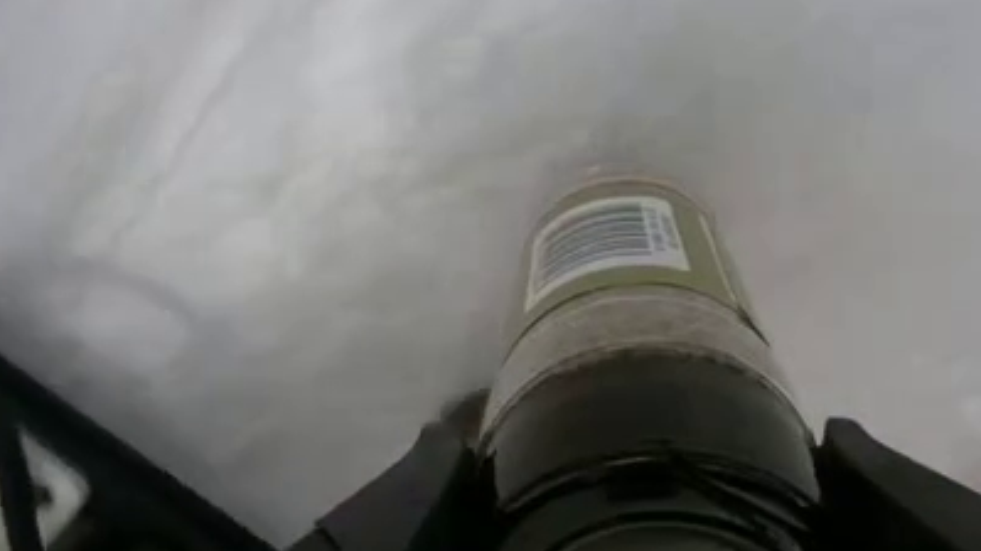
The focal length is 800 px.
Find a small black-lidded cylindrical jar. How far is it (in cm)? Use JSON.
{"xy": [650, 495], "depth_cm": 8.3}
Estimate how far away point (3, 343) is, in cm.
21.9
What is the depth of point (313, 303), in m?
0.21
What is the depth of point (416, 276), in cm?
20.5
